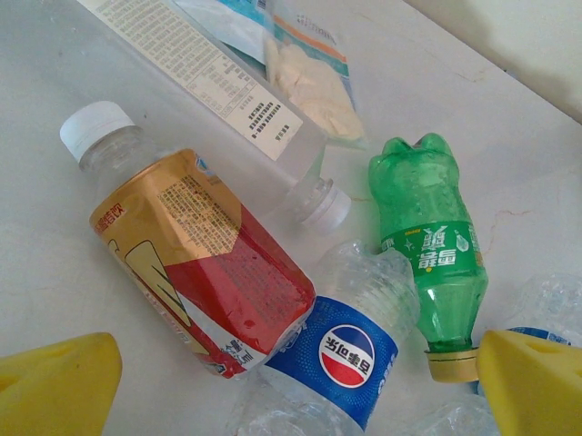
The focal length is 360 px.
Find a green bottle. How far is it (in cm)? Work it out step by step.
Location: (425, 220)
Edges: (401, 139), (466, 381)
Size in the image = sqrt((466 - 401)**2 + (381 - 139)**2) = 251 px
Physical size ~ 15.8 cm
Distance from the camera = focal length * physical size / size in the image = 360 * 15.8 / 251 = 22.7 cm
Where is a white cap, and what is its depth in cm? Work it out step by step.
Location: (100, 118)
Edges: (65, 144), (120, 108)
Size in the image = sqrt((120 - 65)**2 + (144 - 108)**2) = 66 px
Physical size ~ 2.8 cm
Distance from the camera = focal length * physical size / size in the image = 360 * 2.8 / 66 = 15.3 cm
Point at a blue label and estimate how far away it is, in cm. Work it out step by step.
Location: (342, 356)
Edges: (318, 392), (368, 319)
Size in the image = sqrt((368 - 318)**2 + (392 - 319)**2) = 88 px
Physical size ~ 4.0 cm
Distance from the camera = focal length * physical size / size in the image = 360 * 4.0 / 88 = 16.4 cm
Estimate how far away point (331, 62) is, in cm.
30.4
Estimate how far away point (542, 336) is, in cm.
24.1
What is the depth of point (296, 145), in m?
0.18
